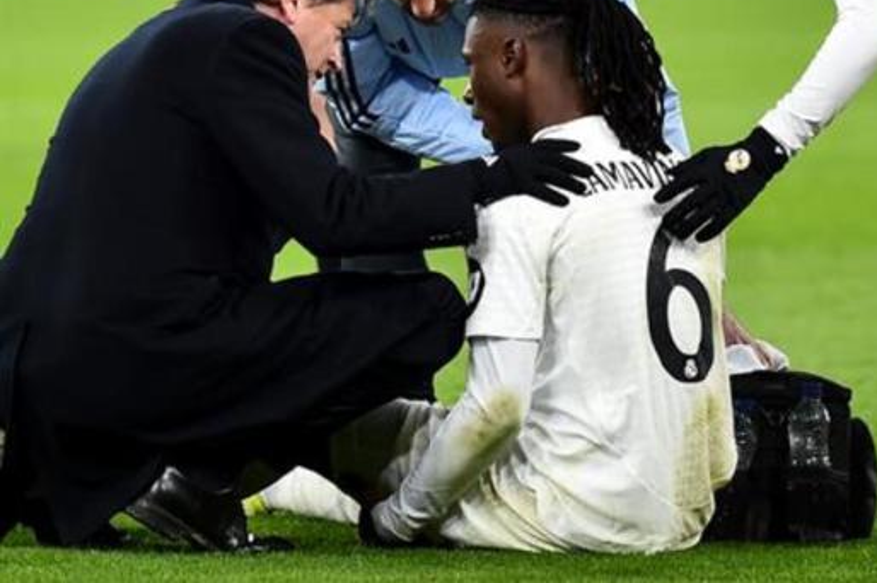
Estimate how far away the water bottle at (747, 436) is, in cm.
1276.6
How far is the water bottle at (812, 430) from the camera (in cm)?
1271.1
